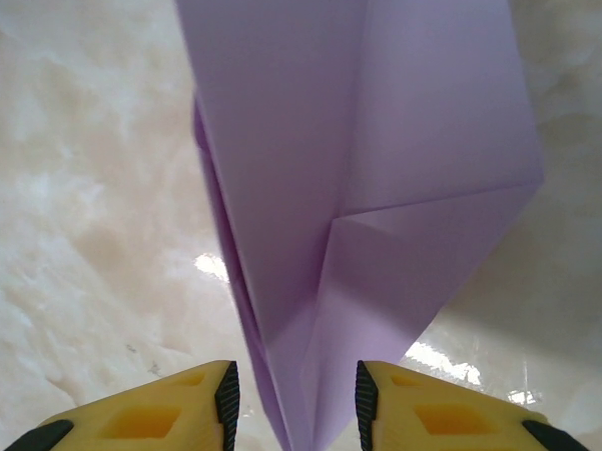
the spot at (x=459, y=139) depth estimate (mm)	104
viewer distance to the spot at (x=355, y=306) (mm)	122
viewer distance to the spot at (x=487, y=281) (mm)	115
camera depth of the spot at (x=538, y=68) (mm)	101
estimated 3D distance, the spot at (x=459, y=139) to the spot at (x=329, y=201) (mm)	39
